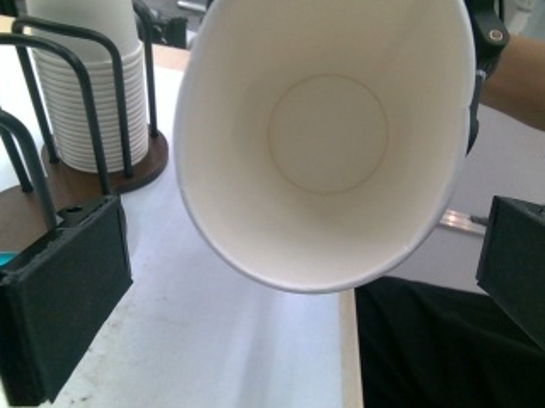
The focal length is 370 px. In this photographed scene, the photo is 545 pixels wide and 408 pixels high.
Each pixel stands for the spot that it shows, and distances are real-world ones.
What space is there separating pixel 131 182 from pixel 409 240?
0.893ft

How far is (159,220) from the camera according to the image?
0.975 ft

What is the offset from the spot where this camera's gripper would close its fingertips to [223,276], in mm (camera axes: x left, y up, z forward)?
(44, -45, 155)

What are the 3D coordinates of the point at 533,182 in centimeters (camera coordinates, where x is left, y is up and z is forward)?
(-111.4, 9.1, 157.3)

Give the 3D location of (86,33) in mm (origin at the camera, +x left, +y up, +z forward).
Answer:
(116, 106, 227)

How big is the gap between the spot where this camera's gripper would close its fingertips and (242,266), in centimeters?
3.1

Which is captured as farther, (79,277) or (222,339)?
(222,339)

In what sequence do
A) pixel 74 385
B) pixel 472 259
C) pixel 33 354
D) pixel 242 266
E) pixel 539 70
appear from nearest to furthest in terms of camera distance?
pixel 33 354 < pixel 242 266 < pixel 74 385 < pixel 539 70 < pixel 472 259

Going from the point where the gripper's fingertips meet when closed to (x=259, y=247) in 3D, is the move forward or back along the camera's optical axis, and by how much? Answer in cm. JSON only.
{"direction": "back", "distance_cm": 1.9}

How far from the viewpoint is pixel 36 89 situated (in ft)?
0.89

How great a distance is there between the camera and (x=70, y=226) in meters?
0.07

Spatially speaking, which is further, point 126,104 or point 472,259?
point 472,259

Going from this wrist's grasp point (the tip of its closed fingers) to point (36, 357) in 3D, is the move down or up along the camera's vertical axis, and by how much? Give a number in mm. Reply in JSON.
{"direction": "down", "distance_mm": 18}

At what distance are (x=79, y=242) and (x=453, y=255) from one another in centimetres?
128.4

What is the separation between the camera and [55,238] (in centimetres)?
7.1

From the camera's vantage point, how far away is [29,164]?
0.582 ft

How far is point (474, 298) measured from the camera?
1.314 feet

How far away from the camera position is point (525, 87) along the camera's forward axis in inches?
10.52

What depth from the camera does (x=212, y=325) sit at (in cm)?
24.0

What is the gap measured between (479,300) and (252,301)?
0.918 ft

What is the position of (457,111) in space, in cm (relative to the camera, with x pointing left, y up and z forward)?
(-4.0, 2.0, 8.0)

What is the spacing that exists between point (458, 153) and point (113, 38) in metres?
0.25

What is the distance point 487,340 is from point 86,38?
422 millimetres

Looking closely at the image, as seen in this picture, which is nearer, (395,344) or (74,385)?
(74,385)

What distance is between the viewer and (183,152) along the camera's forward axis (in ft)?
0.29

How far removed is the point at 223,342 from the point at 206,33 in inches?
7.69

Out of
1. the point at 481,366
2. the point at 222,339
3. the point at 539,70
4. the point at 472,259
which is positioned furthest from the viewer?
the point at 472,259
